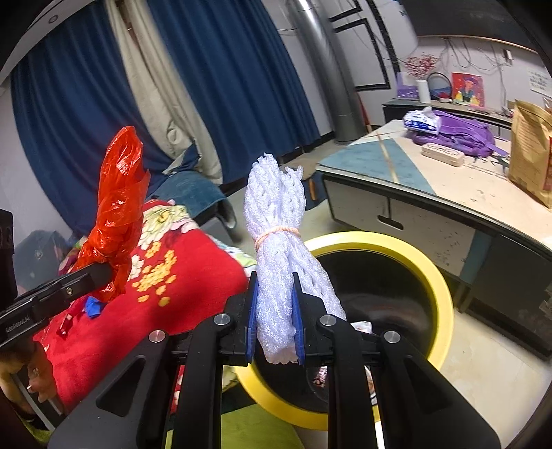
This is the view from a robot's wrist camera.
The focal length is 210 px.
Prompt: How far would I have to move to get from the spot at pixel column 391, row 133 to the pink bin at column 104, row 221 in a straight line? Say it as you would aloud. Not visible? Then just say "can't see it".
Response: can't see it

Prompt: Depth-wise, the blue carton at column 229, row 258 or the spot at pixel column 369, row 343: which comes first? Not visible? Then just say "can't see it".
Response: can't see it

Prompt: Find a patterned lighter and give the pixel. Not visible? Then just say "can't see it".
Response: can't see it

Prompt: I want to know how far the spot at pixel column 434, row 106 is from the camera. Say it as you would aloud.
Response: one thousand thirty millimetres

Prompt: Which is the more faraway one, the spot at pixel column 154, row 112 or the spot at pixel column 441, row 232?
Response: the spot at pixel column 154, row 112

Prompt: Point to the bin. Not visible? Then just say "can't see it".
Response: column 438, row 283

